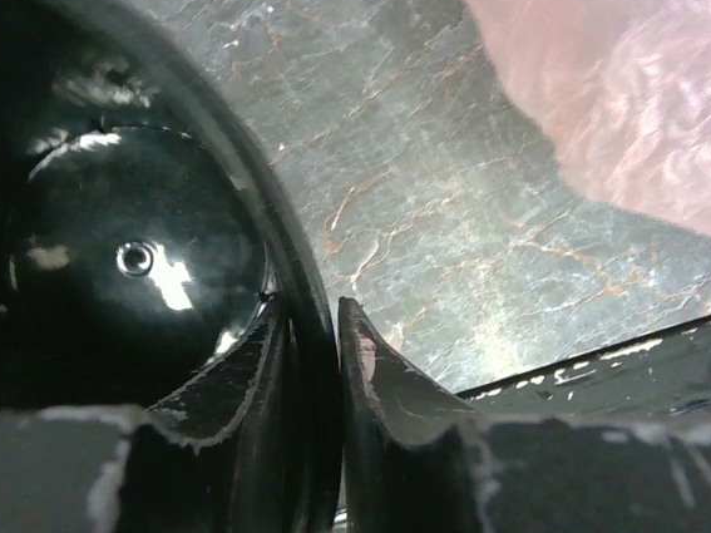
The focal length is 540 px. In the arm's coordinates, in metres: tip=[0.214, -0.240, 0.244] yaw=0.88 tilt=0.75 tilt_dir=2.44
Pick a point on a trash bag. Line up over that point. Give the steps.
Trash bag: pixel (665, 42)
Where the gripper would land: (314, 224)
Gap right in the picture ≈ 0.238 m
Gap up in the picture ≈ 0.122 m
Picture right, in the arm's axes = (cos(yaw), sin(yaw)) = (cos(0.88), sin(0.88)) = (0.637, 0.771)
Picture up, in the arm's axes = (-sin(yaw), cos(yaw)) = (-0.771, 0.637)
Move = gap right × picture right + gap up × picture up = 0.238 × (0.637, 0.771) + 0.122 × (-0.771, 0.637) = (0.058, 0.261) m
New position = tip + move = (0.214, -0.240) + (0.058, 0.261) = (0.272, 0.021) m
Length of the move = √(0.058² + 0.261²) = 0.267 m
Already lined up (within 0.02 m)? 0.267 ≥ 0.02, so no
